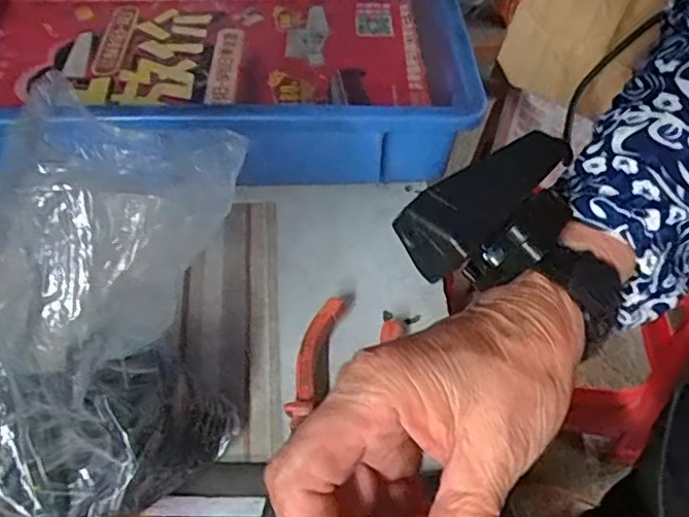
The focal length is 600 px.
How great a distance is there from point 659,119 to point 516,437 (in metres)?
0.16

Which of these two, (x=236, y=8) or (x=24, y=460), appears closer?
(x=24, y=460)

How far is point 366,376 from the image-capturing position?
18.2 centimetres

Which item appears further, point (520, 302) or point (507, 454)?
point (520, 302)

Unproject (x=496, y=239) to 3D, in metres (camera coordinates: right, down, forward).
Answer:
(0.055, -0.007, 0.214)

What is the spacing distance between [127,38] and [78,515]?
1.449ft

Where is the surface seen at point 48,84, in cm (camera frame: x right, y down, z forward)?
(-24.2, -14.2, 50.8)

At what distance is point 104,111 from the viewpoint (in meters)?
0.38

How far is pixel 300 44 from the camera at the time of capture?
0.57 metres

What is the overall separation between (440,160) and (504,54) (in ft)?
0.49

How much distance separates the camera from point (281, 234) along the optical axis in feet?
1.42

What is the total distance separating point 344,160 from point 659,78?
8.32 inches

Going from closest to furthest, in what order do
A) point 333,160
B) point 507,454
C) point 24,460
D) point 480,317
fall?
point 507,454 < point 480,317 < point 24,460 < point 333,160

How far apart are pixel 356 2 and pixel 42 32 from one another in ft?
0.97

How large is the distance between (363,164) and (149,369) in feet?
0.70

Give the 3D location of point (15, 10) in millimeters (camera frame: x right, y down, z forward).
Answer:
(-308, -233, 586)

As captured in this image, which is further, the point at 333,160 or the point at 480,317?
the point at 333,160

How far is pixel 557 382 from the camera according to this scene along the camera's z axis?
198mm

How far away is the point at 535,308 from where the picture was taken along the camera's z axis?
8.11 inches

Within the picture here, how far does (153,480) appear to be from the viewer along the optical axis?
0.28 metres

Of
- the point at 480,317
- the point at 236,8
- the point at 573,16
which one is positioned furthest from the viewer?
the point at 236,8

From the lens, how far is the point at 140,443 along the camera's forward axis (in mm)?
271

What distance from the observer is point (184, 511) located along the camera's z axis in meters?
0.31
